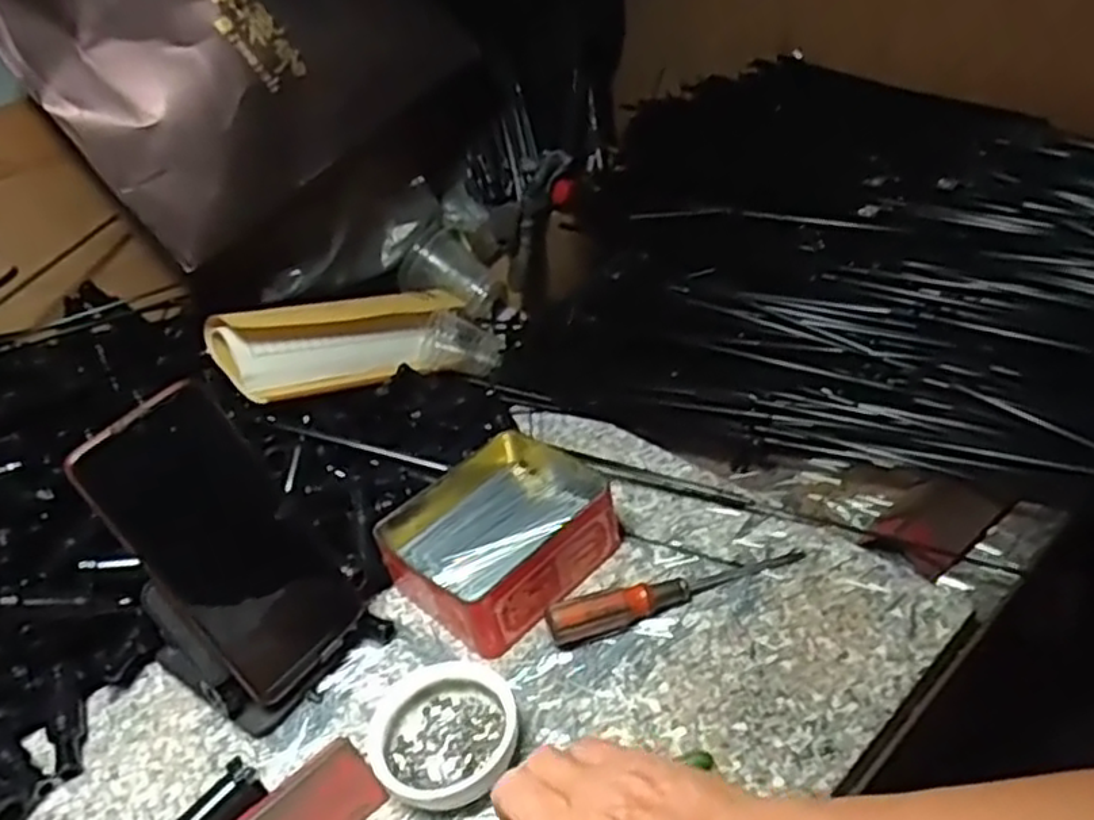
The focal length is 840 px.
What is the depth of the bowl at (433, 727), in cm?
42.1
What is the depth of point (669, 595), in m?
0.462
